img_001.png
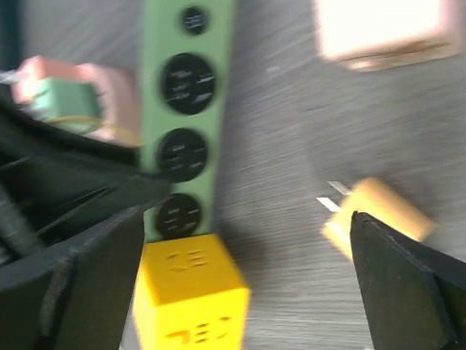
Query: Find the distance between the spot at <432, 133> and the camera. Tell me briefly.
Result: About 196 mm.
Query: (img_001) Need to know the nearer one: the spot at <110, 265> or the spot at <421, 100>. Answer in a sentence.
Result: The spot at <110, 265> is nearer.
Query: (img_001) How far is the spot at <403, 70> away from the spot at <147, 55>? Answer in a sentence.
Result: It comes to 142 mm.
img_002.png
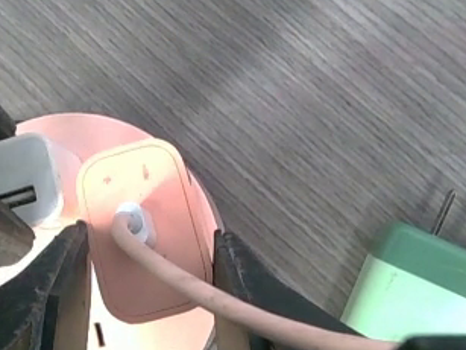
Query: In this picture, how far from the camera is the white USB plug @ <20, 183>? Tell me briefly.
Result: Somewhere near 154 mm.
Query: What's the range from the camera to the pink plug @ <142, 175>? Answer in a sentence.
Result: I'd estimate 141 mm.
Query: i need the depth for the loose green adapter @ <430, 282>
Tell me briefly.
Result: Roughly 178 mm from the viewpoint.
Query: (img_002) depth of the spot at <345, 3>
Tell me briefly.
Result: About 214 mm from the camera.
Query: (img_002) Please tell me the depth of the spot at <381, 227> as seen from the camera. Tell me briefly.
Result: Roughly 208 mm from the viewpoint.
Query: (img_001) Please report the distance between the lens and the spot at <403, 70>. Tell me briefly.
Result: Roughly 201 mm from the viewpoint.
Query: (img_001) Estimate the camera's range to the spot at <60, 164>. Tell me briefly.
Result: Somewhere near 203 mm.
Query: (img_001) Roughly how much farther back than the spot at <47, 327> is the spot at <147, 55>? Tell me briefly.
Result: Something like 131 mm.
